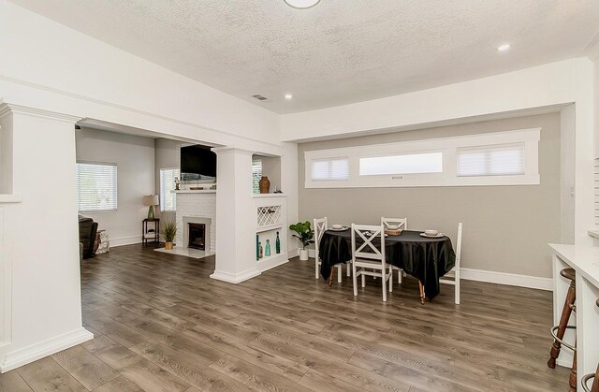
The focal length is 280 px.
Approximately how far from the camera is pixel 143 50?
2.92 meters

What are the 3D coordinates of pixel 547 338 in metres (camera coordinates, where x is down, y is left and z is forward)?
(1.29, -2.25, 2.51)

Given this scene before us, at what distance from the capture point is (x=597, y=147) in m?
3.03

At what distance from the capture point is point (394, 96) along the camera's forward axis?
4.29 m

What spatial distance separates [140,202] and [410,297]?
7265 mm

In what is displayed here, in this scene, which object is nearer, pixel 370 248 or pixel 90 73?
pixel 90 73

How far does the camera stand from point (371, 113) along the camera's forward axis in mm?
4496

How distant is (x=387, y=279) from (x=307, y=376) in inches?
88.0

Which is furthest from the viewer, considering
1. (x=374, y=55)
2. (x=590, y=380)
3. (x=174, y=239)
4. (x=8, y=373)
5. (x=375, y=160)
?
(x=174, y=239)

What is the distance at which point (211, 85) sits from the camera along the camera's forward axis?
3.85 meters

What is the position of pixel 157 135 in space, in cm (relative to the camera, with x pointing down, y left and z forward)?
(-75, 175, 341)

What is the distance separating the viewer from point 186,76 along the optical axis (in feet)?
11.6

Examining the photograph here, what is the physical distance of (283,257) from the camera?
535cm

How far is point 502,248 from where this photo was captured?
3980mm

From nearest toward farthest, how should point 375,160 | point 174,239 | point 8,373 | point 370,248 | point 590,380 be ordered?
1. point 590,380
2. point 8,373
3. point 370,248
4. point 375,160
5. point 174,239

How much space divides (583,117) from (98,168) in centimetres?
909

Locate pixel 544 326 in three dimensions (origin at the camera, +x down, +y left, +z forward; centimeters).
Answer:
(129, -242, 274)

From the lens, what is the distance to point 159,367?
2158 mm

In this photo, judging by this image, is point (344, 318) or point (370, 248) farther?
point (370, 248)

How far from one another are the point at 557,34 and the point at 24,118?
4828 millimetres

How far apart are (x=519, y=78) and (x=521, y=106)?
0.35 m

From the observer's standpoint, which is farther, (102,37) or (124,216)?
(124,216)

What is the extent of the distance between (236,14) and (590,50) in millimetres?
3695
